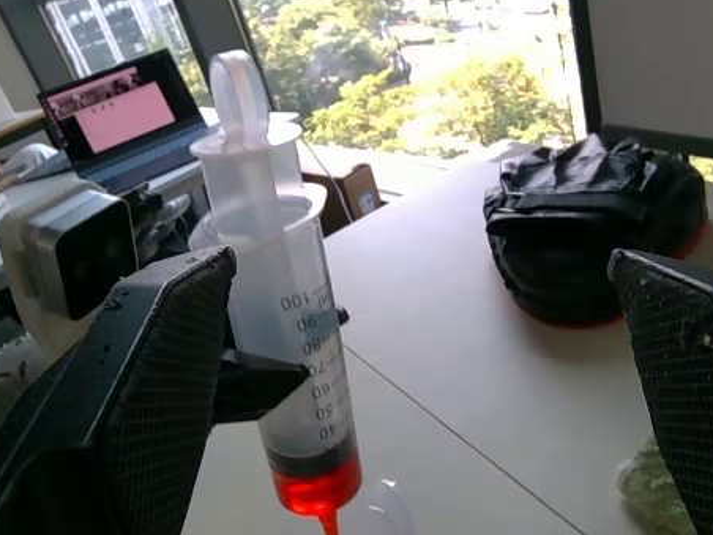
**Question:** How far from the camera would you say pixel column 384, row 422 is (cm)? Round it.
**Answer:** 50 cm

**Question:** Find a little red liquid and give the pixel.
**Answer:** column 314, row 488

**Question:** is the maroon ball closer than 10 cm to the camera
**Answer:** I can't spot any maroon ball.

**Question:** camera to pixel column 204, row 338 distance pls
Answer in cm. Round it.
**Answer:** 9 cm

